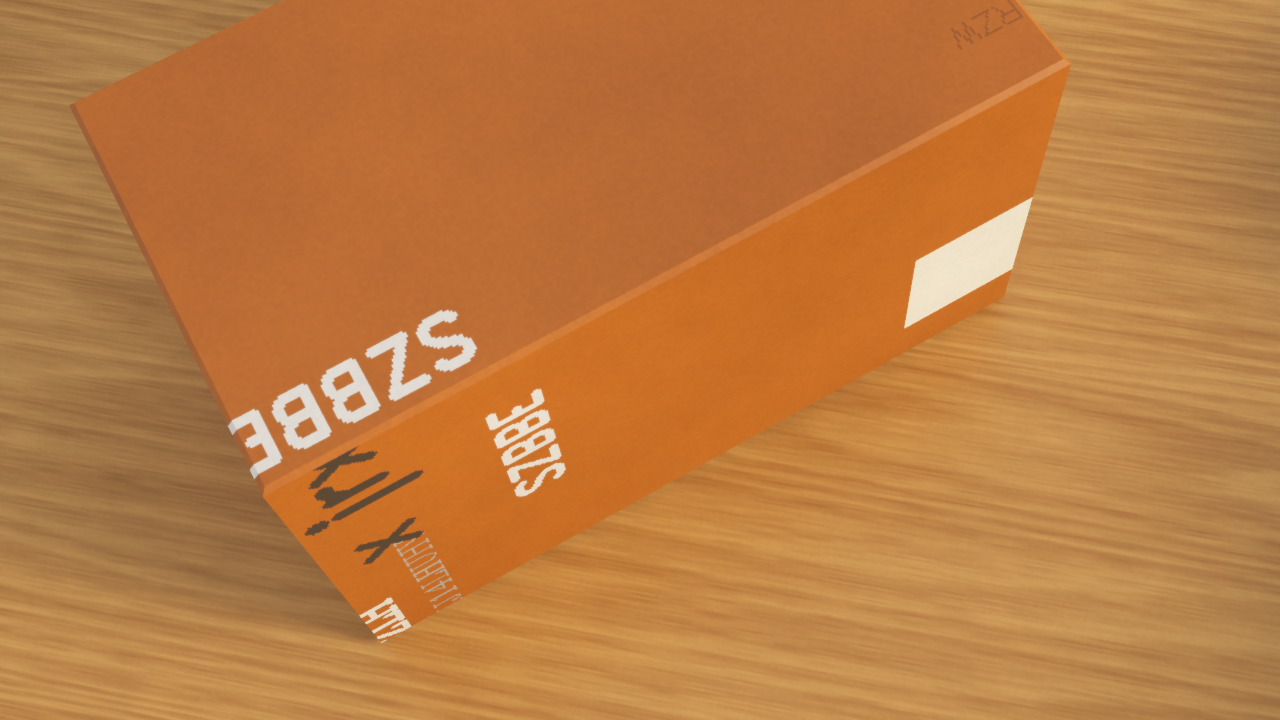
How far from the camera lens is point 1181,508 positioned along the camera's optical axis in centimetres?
27.3

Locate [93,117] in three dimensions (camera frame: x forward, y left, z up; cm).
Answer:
(23.2, 7.5, 3.3)

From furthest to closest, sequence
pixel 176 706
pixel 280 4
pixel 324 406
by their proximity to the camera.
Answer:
1. pixel 176 706
2. pixel 280 4
3. pixel 324 406

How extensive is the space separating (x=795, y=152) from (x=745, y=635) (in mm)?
85

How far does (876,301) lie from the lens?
10.27 inches

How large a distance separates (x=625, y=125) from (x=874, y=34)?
0.118ft

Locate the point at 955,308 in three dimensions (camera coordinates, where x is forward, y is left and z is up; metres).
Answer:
(0.282, -0.052, 0.009)

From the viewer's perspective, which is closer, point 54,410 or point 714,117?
point 714,117

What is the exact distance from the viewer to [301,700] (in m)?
0.27

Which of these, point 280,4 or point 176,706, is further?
point 176,706

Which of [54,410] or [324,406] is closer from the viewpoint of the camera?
[324,406]

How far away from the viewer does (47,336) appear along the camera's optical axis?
300 millimetres

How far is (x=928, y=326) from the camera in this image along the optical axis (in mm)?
282

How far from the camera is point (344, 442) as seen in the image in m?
0.21

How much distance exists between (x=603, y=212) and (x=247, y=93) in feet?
0.17

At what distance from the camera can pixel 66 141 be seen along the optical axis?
31.7 centimetres

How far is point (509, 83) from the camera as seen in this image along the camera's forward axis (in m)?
0.23

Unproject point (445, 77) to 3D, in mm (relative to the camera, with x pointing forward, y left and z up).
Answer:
(231, 26, 38)

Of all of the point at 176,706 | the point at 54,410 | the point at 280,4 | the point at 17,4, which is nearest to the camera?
the point at 280,4

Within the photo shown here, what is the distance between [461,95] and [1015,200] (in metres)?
0.09

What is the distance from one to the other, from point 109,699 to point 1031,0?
0.666 ft

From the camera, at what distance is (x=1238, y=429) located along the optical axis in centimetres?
27.8

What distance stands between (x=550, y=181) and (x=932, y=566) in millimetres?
95
